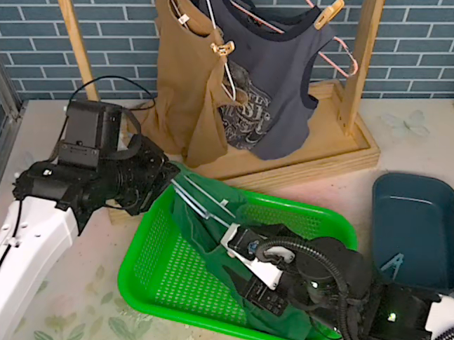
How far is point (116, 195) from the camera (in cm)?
67.0
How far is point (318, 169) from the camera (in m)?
1.065
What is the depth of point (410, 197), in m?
1.048
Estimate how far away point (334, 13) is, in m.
0.776
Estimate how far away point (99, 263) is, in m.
0.966
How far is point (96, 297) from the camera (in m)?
0.926
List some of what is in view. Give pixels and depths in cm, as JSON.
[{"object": "pink wire hanger", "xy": [243, 8], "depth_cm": 91.6}, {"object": "wooden clothes rack", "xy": [353, 145], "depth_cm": 115.6}, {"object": "yellow clothespin", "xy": [330, 12], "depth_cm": 76.4}, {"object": "dark teal plastic tray", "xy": [418, 226], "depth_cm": 100.7}, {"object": "tan tank top", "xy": [187, 107], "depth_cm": 99.0}, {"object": "dark grey tank top", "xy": [269, 108], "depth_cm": 100.2}]
